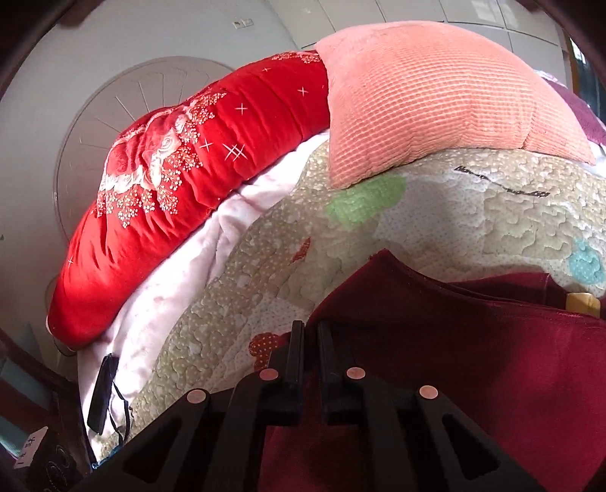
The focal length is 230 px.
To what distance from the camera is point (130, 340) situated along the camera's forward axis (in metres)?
0.285

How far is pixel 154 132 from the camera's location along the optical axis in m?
0.301

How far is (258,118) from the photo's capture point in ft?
1.045

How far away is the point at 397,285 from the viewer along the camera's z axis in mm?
130

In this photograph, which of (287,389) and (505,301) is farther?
(505,301)

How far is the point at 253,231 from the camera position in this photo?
0.969 ft

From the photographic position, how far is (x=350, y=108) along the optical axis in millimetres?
220

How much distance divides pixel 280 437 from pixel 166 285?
29.3cm

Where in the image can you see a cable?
(127, 418)

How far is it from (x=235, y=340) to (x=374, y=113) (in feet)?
0.898

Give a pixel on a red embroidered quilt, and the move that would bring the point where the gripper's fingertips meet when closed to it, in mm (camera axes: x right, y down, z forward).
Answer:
(189, 158), offset (-174, -203, 163)

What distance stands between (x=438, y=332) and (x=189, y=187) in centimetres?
35.1

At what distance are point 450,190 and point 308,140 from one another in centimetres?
30.6

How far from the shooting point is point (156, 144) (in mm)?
286

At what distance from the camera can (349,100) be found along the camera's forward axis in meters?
0.222

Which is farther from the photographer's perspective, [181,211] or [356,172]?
[181,211]

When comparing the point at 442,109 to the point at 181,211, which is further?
the point at 181,211

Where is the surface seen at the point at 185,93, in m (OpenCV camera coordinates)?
(-0.676, -1.002, 0.919)

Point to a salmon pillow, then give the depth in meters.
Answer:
[436, 94], 0.161 meters

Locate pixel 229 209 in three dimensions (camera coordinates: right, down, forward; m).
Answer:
(-0.124, -0.100, 0.366)
